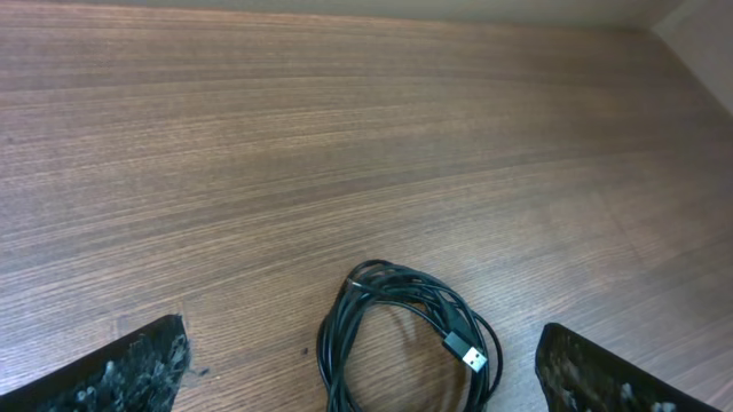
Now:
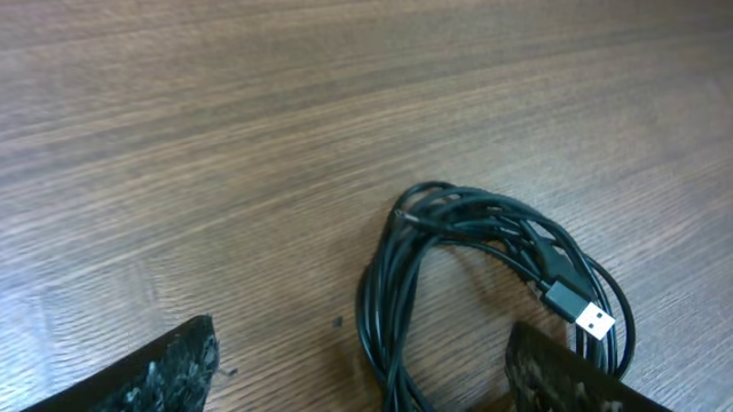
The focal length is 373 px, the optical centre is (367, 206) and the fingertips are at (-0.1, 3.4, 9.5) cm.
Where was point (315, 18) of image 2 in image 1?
[306, 143]
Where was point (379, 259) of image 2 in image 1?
[334, 310]
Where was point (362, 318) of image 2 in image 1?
[320, 349]
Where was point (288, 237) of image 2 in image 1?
[276, 292]
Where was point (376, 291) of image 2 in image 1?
[330, 332]
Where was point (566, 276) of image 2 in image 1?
[460, 328]
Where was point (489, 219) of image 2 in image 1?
[414, 287]
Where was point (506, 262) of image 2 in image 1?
[424, 318]
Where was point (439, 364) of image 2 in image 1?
[371, 385]
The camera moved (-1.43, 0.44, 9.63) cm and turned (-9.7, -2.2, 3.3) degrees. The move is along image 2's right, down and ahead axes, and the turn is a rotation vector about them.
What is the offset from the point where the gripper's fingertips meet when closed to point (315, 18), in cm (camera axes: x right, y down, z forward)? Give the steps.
Same point in image 1: (306, 143)
Lens distortion: small
Corrected for the turn = (306, 143) rotated by (9.7, 2.2, -3.3) degrees = (313, 80)
Parallax in y = 80 − 18 = 62 px
Pixels from centre = 80 − 206 = -126 px
Depth = (focal length × move down − pixels from centre × move ahead) / parallax = (373 × 0.44 − (-126) × 9.63) / 62 = (164.12 − (-1213.38)) / 62 = 1377.5 / 62 = 22.2 cm
Right of the camera ≈ -3.1 cm
Down from the camera ≈ -11.4 cm
Offset = (right, down, depth) − fingertips = (-3.1, -11.4, 22.2) − (-0.1, 3.4, 9.5) = (-3.0, -14.8, 12.7) cm
Would closing now pinch that exact spot? no
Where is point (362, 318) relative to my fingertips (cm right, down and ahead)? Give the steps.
Same point in image 1: (320, 349)
Lens distortion: small
Corrected for the turn = (320, 349) rotated by (9.7, 2.2, -3.3) degrees = (343, 282)
Parallax in y = 282 − 318 = -36 px
Pixels from centre = 282 − 206 = 76 px
Depth = (focal length × move down − pixels from centre × move ahead) / parallax = (373 × 0.44 − 76 × 9.63) / (-36) = (164.12 − 731.88) / (-36) = -567.76 / (-36) = 15.8 cm
Right of the camera = (x − centre x) × depth / focal length = (362 − 367) × 15.8 / 373 = -0.2 cm
Down from the camera = (y − centre y) × depth / focal length = (318 − 206) × 15.8 / 373 = 4.7 cm
Offset = (right, down, depth) − fingertips = (-0.2, 4.7, 15.8) − (-0.1, 3.4, 9.5) = (-0.1, 1.3, 6.3) cm
Would closing now pinch that exact spot? no
